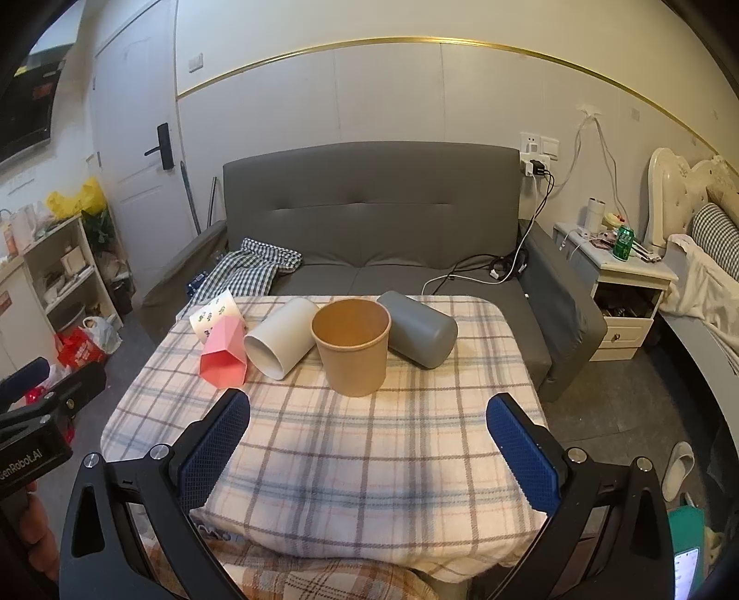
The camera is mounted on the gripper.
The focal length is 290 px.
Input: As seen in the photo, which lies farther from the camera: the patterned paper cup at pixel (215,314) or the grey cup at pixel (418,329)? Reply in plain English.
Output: Between the grey cup at pixel (418,329) and the patterned paper cup at pixel (215,314), the one that lies farther from the camera is the patterned paper cup.
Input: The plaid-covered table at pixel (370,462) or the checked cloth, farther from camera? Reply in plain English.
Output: Checking the plaid-covered table against the checked cloth, the farther from the camera turns out to be the checked cloth.
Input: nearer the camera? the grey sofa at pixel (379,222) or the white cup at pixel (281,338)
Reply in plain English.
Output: Between the white cup at pixel (281,338) and the grey sofa, the nearer to the camera turns out to be the white cup.
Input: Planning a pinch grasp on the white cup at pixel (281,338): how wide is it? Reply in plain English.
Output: Edge to edge, the white cup at pixel (281,338) spans 3 in.
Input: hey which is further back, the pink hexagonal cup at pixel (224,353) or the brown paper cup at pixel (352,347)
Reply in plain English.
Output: Comparing how far the pink hexagonal cup at pixel (224,353) and the brown paper cup at pixel (352,347) are from the camera, the farther is the pink hexagonal cup.
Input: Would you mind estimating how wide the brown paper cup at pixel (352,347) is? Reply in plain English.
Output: To grasp the brown paper cup at pixel (352,347), the gripper must open about 3 in.
